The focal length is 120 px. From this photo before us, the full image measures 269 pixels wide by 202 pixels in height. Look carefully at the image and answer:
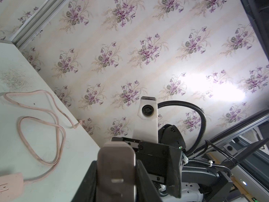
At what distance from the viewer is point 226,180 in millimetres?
388

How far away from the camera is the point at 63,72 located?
60.3 cm

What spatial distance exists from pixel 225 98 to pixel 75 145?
0.81 meters

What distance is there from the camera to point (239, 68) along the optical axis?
71.0 cm

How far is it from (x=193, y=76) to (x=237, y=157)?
16.50 inches

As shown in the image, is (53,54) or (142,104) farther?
(53,54)

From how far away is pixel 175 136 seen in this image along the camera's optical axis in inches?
12.12

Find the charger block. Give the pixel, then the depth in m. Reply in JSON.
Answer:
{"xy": [116, 170], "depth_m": 0.080}

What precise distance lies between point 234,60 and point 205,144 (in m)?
0.45

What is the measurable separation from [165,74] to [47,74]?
629mm

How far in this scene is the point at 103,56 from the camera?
0.61 meters

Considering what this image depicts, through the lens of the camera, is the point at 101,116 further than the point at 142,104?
Yes

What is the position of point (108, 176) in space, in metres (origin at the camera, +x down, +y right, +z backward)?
(0.045, -0.017, -0.079)

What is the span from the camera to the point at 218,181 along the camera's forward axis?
39.6 centimetres

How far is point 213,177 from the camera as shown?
1.273 feet

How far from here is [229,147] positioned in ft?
2.57

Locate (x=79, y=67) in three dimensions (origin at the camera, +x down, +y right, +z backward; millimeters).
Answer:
(-166, -293, -608)

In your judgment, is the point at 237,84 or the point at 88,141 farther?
the point at 237,84
